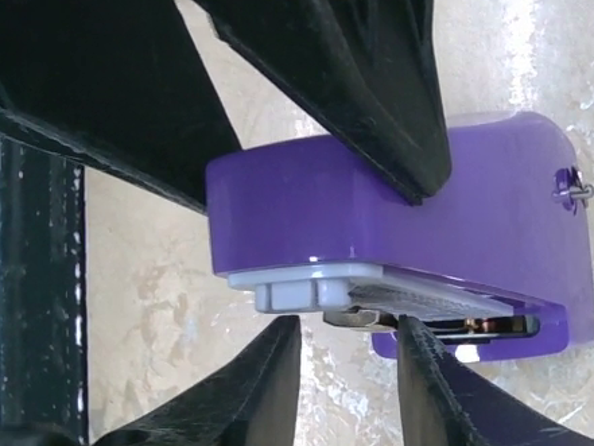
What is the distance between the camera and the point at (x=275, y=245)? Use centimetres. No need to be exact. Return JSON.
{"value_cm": 11}
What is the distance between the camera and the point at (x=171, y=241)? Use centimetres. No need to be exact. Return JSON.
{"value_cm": 36}
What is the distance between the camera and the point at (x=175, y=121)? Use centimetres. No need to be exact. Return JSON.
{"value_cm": 13}
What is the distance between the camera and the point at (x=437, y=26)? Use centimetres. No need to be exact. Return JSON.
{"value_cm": 31}
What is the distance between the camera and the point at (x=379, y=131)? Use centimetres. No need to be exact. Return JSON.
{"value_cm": 10}
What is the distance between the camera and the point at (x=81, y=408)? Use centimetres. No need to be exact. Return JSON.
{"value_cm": 37}
